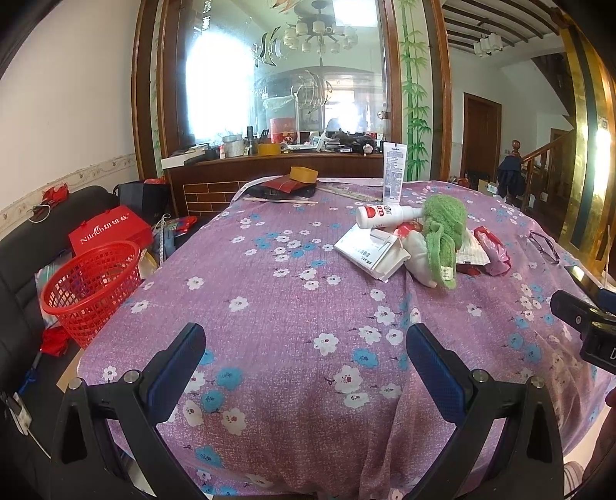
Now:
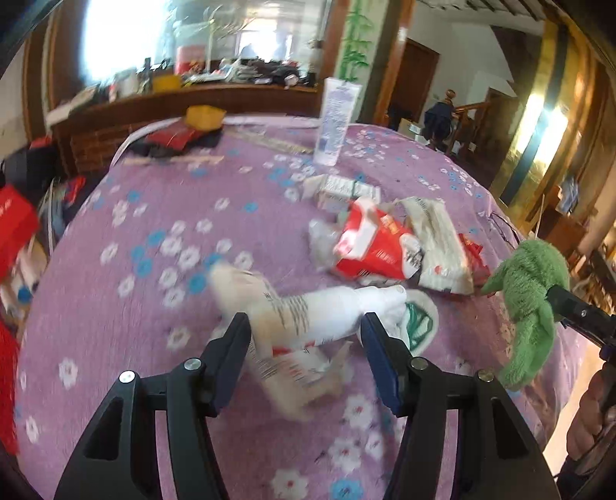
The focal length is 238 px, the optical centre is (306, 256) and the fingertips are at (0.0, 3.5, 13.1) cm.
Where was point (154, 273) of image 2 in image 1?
[271, 248]
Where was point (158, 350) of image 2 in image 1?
[267, 276]
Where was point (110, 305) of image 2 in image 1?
[237, 258]
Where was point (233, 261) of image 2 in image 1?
[321, 247]
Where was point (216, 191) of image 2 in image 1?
[313, 218]
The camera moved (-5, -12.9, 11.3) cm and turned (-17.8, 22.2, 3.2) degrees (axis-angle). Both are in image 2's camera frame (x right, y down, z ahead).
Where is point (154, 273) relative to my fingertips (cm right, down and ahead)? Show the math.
Same point in image 1: (271, 248)
Lens distortion: noticeable, but triangulation still works here
Corrected for the turn = (271, 248) rotated by (17.8, -22.2, -3.2) degrees = (155, 168)
Disparity in y = 168 - 273 = -105 px
Pixels from centre = 168 - 256 = -88 px
Depth = (focal length * move down - pixels from centre * move ahead) / disparity = (238 * (-12.9) - (-88) * 11.3) / (-105) = (-3070.2 - (-994.4)) / (-105) = -2075.8 / (-105) = 19.8 cm
Right of the camera ~ -14.9 cm
Down from the camera ~ 1.7 cm
From the fingertips = (right, down, depth) - fingertips = (-14.9, 1.7, 19.8) - (0.0, 3.5, 13.1) = (-14.9, -1.8, 6.7) cm
Would closing now pinch that exact spot? no
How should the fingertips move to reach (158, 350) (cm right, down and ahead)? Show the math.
Same point in image 1: (267, 276)
Lens distortion: too large to triangulate
Depth ~ 14.4 cm
Right of the camera ~ -11.2 cm
Down from the camera ~ 7.1 cm
From the fingertips = (right, down, depth) - fingertips = (-11.2, 7.1, 14.4) - (0.0, 3.5, 13.1) = (-11.2, 3.6, 1.3) cm
Would closing now pinch that exact spot? no
